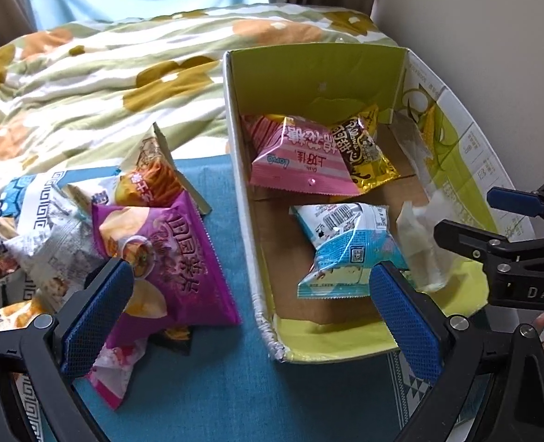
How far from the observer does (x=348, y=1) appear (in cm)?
102.9

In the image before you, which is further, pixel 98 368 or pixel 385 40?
pixel 385 40

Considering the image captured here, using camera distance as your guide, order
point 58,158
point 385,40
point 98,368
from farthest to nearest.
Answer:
point 385,40 > point 58,158 > point 98,368

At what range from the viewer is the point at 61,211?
230 millimetres

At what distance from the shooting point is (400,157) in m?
0.35

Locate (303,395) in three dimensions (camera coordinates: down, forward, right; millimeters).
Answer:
(164, 229, 32)

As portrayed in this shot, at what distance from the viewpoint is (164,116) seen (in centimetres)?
58.2

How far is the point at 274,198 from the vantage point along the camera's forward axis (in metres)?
0.32

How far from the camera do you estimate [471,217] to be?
9.92 inches

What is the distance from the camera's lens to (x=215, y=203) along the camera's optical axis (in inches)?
12.49

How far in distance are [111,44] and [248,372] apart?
1.02 metres

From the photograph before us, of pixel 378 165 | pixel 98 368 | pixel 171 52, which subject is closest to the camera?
pixel 98 368

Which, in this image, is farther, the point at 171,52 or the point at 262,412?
the point at 171,52

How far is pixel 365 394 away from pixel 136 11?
1.55 m

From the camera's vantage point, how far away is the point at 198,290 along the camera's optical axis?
0.723ft

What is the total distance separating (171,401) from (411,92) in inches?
17.42

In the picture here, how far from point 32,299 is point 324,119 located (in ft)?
1.35

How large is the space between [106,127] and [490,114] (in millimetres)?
1071

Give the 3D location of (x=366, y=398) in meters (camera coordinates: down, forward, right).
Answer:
(0.174, 0.227, 0.092)

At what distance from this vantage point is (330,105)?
34.8 cm

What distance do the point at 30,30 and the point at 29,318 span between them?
56.16 inches

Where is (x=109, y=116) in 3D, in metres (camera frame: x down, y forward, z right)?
(-0.253, 0.602, -0.410)
